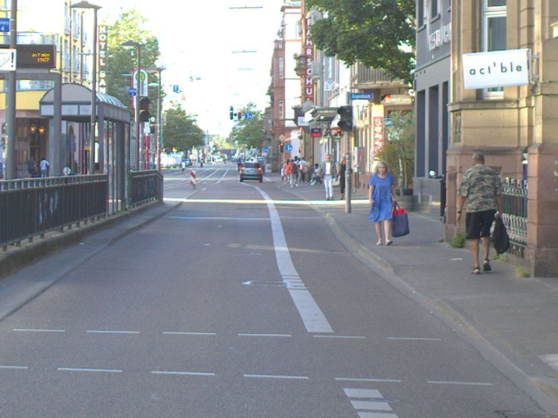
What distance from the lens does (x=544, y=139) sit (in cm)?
3275

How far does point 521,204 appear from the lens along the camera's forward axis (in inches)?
1166

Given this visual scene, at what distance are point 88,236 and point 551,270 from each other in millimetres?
11579

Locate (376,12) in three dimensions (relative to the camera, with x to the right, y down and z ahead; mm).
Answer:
(3166, -6377, 61958)

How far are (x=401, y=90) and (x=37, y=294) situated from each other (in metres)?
46.5

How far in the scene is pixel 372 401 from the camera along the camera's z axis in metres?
13.0

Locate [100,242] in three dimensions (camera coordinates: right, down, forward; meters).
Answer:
(-3.27, 0.62, 34.93)

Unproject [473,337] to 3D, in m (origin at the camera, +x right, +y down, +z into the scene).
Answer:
(1.93, 1.27, 19.02)

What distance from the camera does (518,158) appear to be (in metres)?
33.6

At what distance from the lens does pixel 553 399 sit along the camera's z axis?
1372 centimetres

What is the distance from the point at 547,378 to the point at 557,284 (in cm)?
1128

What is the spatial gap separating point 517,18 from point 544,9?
3836 millimetres

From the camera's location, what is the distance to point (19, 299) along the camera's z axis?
21.4 meters

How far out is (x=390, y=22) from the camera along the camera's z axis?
61.8 meters

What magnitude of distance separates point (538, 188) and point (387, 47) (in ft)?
95.8

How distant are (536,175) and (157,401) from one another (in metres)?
21.3

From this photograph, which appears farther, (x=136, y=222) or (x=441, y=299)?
(x=136, y=222)

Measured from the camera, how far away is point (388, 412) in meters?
12.1

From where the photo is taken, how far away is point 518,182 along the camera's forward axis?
33489 mm
